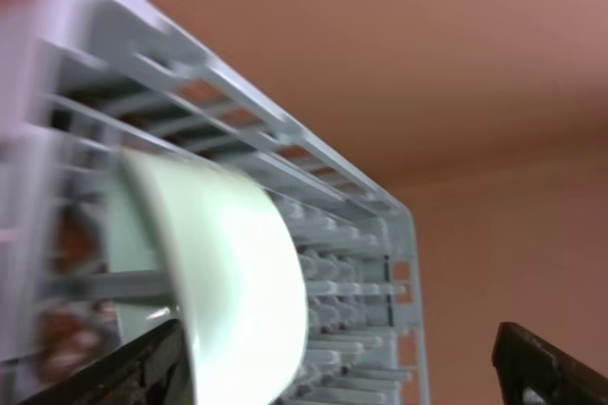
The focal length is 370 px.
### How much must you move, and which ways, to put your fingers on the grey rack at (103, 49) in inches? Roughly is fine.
4 in left; 3 in up; 4 in forward.

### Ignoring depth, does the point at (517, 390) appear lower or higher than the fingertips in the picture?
Lower.

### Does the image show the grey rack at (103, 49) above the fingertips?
Yes.

